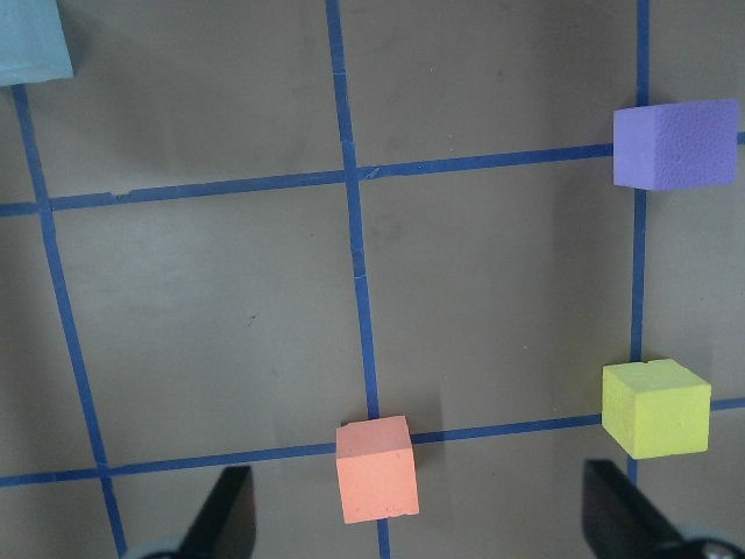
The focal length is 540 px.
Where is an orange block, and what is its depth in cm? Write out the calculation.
Pixel: (374, 448)
Endpoints: (369, 421), (383, 518)
Size in pixels = √((383 - 369)² + (518 - 421)²) = 98 px
Actual size ≈ 7.8 cm
Distance from the camera = focal length × actual size / size in pixels = 540 × 7.8 / 98 = 43.0 cm
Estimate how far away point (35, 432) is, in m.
0.472
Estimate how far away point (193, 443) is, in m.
0.481
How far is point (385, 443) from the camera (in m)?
0.440
